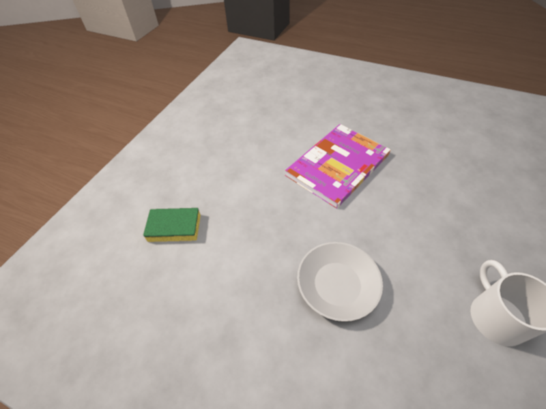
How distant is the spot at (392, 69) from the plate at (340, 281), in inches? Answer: 28
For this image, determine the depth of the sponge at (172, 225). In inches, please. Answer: 24
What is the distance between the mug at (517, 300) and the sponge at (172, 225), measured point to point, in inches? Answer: 24
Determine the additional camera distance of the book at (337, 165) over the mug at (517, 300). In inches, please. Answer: 8
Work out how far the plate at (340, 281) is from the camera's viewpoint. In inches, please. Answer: 22
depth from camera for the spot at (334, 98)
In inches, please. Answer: 35
